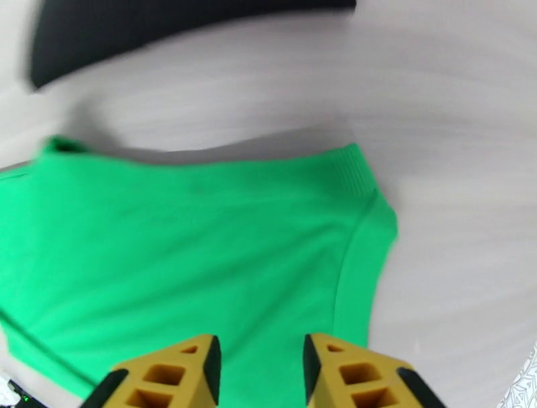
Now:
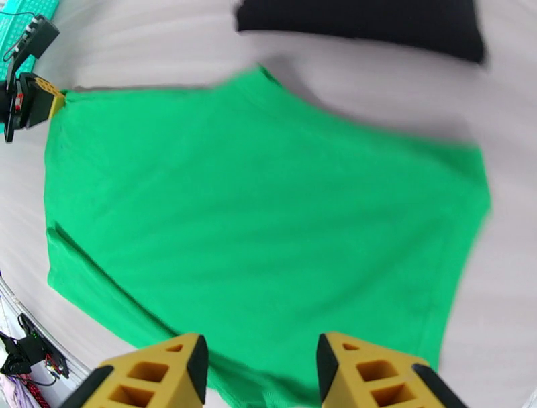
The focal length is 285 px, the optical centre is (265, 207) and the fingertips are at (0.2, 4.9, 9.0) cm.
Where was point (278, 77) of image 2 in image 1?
[80, 136]
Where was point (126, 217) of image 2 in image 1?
[29, 296]
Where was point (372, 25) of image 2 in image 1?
[155, 21]
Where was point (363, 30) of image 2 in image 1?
[147, 31]
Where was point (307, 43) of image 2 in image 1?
[104, 74]
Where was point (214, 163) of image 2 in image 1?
[61, 243]
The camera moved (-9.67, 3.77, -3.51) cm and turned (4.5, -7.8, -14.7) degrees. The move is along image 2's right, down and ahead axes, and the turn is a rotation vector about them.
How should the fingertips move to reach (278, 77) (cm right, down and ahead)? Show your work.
In image 1: (80, 136)
Lens distortion: too large to triangulate
Estimated depth ≈ 21.0 cm
Right of the camera ≈ 1.0 cm
Down from the camera ≈ -10.4 cm
Offset = (right, down, depth) − fingertips = (1.0, -10.4, 21.0) − (0.2, 4.9, 9.0) = (0.8, -15.3, 12.0) cm
Between the fingers? no
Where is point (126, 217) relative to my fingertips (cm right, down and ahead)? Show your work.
In image 1: (29, 296)
Lens distortion: too large to triangulate
Estimated depth ≈ 26.5 cm
Right of the camera ≈ -14.2 cm
Down from the camera ≈ 1.0 cm
Offset = (right, down, depth) − fingertips = (-14.2, 1.0, 26.5) − (0.2, 4.9, 9.0) = (-14.4, -3.9, 17.5) cm
Between the fingers? no
